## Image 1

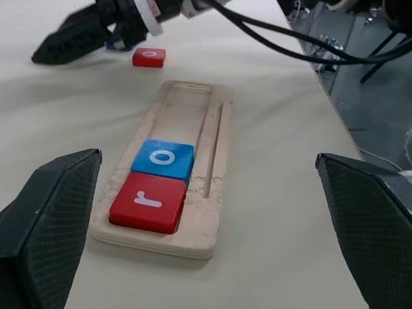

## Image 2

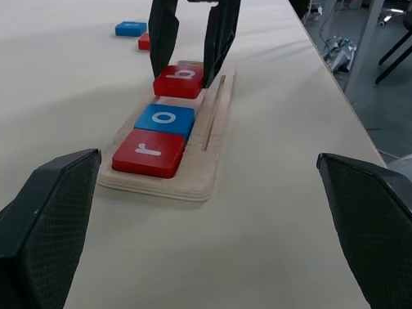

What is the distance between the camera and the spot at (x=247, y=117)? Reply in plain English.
It's roughly 22.1 cm from the lens.
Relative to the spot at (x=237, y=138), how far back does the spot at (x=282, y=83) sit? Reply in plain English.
The spot at (x=282, y=83) is farther by 7.1 cm.
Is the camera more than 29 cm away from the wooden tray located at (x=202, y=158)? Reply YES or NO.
NO
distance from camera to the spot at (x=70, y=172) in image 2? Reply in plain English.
7.7 cm or so.
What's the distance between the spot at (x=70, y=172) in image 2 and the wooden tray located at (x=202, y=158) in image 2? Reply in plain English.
Estimated: 9.9 cm.
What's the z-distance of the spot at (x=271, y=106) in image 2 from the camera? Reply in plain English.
Estimated at 23.6 cm.
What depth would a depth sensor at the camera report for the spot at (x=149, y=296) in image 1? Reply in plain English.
I'd say 13.4 cm.
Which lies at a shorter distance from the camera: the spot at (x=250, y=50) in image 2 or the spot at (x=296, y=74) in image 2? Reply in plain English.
It looks like the spot at (x=296, y=74) in image 2 is nearer.
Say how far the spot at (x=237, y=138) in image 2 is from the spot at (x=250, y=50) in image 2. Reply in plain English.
I get 17.2 cm.
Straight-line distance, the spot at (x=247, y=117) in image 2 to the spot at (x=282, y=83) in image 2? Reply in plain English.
About 7.2 cm apart.
